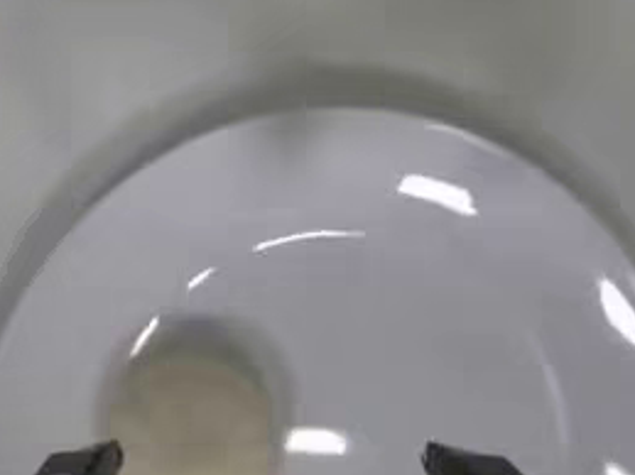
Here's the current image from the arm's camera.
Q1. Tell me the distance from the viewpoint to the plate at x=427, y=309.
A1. approx. 373 mm

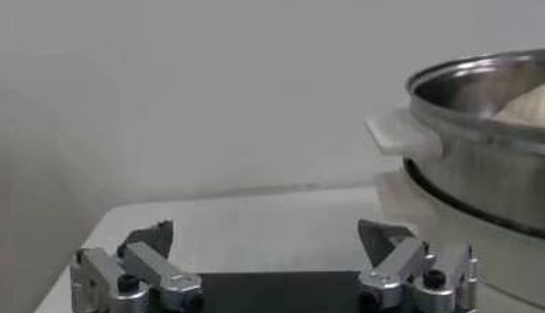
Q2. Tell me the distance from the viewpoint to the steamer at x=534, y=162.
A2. approx. 299 mm

